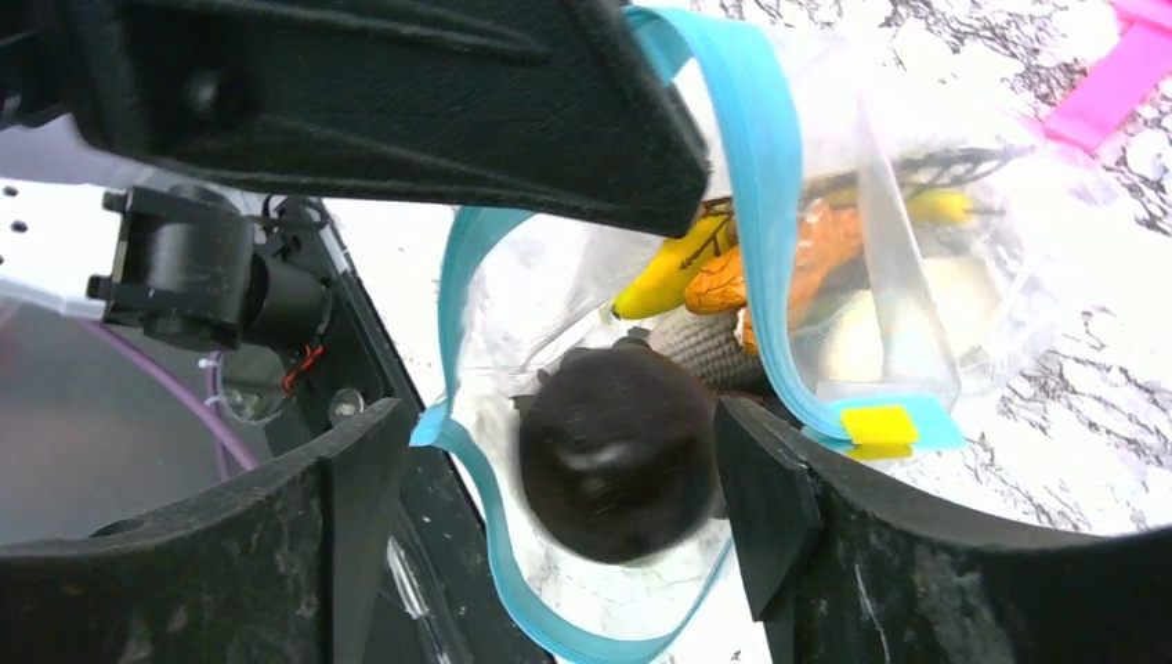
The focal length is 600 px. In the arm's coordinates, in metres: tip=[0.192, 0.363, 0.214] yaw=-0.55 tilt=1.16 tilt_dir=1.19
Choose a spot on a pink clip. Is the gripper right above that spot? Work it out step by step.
Pink clip: pixel (1129, 72)
Spot straight below the gripper: (710, 451)
Offset right in the picture: about 0.213 m
Offset up in the picture: about 0.168 m
Picture right, in the arm's axes = (cos(yaw), sin(yaw)) = (cos(-0.55), sin(-0.55)) = (0.853, -0.523)
Picture up, in the arm's axes = (-sin(yaw), cos(yaw)) = (0.523, 0.853)
Move = offset right * picture right + offset up * picture up = 0.213 * (0.853, -0.523) + 0.168 * (0.523, 0.853) = (0.270, 0.032) m
Goal = tip + move = (0.192, 0.363) + (0.270, 0.032) = (0.462, 0.395) m
Length of the move = sqrt(0.270^2 + 0.032^2) = 0.272 m
Lined up (within 0.02 m)? 0.272 >= 0.02, so no
